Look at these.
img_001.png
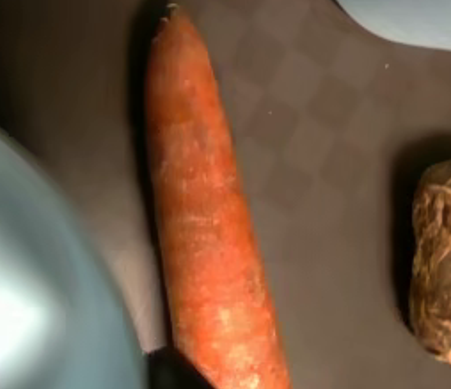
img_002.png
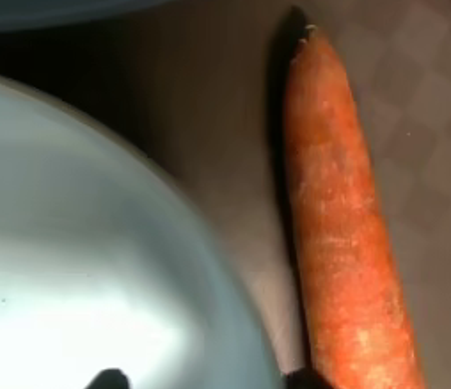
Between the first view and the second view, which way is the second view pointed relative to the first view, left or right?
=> left
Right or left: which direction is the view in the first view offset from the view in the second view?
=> right
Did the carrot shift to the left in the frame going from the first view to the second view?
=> no
